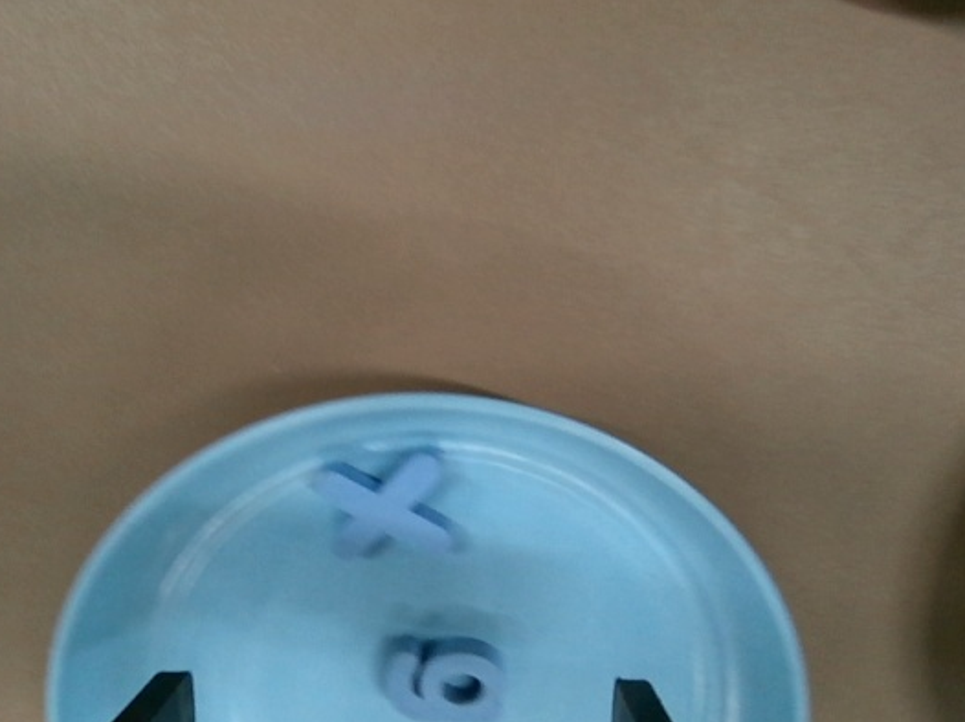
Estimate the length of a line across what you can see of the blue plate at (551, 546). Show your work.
Physical size ≈ 18.1 cm
Opposite edges: (57, 634), (793, 634)
Size in pixels = 793 − 57 = 736 px
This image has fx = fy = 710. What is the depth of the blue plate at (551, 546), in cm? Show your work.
Depth = focal length × physical size ÷ size in pixels = 710 × 18.1 ÷ 736 = 17.5 cm
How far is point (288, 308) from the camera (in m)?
0.178
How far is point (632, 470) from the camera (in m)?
0.165
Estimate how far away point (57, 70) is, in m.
0.162
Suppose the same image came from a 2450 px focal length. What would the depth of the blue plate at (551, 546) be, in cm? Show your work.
Depth = focal length × physical size ÷ size in pixels = 2450 × 18.1 ÷ 736 = 60.3 cm
